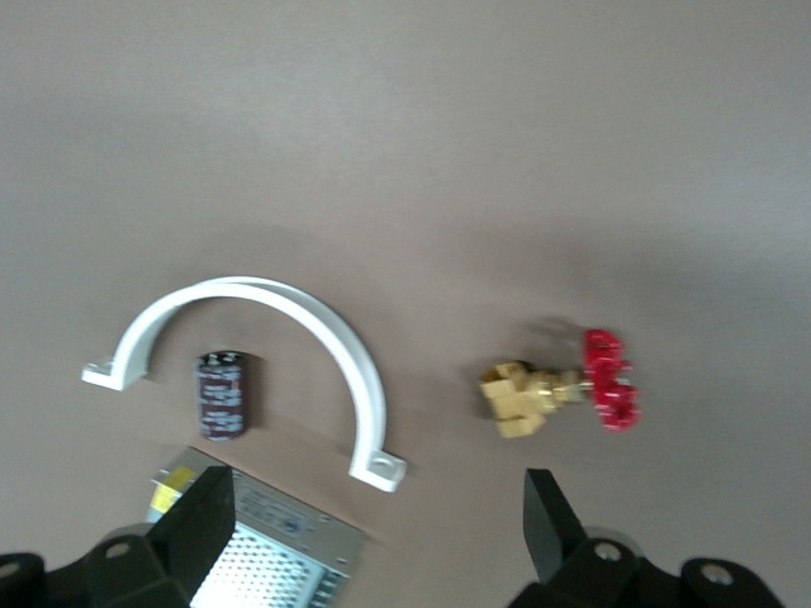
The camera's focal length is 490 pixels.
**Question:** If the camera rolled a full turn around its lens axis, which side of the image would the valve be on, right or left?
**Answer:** Right

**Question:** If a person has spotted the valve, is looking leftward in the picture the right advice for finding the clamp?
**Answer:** Yes

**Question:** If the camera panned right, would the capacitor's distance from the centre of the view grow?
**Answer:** Yes

